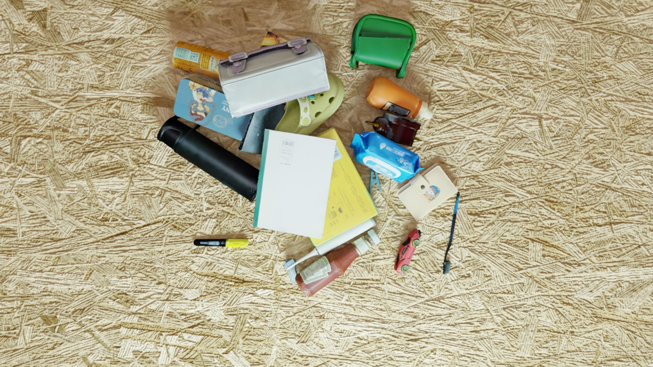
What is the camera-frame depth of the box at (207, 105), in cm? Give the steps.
Edges: (176, 92), (250, 120)
Actual size across the view ≈ 16.7 cm
Apparent size = √((250 − 176)² + (120 − 92)²) = 79 px
Focal length ≈ 470 px
Depth = focal length × actual size / apparent size = 470 × 16.7 / 79 = 99.4 cm
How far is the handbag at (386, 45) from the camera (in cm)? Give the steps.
Edges: (351, 36), (413, 48)
Actual size across the view ≈ 13.2 cm
Apparent size = √((413 − 351)² + (48 − 36)²) = 63 px
Depth = focal length × actual size / apparent size = 470 × 13.2 / 63 = 98.5 cm
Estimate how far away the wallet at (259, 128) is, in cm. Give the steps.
Edges: (282, 103), (253, 153)
Actual size across the view ≈ 12.2 cm
Apparent size = √((282 − 253)² + (153 − 103)²) = 58 px
Depth = focal length × actual size / apparent size = 470 × 12.2 / 58 = 98.9 cm
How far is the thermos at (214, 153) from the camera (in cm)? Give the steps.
Edges: (163, 123), (257, 188)
Actual size across the view ≈ 24.5 cm
Apparent size = √((257 − 163)² + (188 − 123)²) = 114 px
Depth = focal length × actual size / apparent size = 470 × 24.5 / 114 = 101.0 cm
